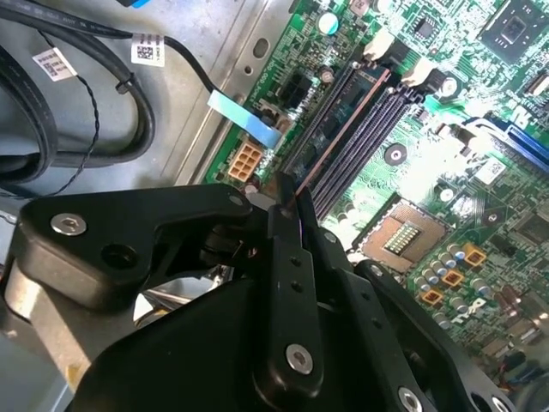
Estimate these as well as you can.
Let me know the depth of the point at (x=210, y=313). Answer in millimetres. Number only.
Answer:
74
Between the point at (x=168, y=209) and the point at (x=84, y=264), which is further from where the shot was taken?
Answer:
point at (x=168, y=209)
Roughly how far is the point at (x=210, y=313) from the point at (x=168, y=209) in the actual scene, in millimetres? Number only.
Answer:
31
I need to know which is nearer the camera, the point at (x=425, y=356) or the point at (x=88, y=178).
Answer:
point at (x=425, y=356)
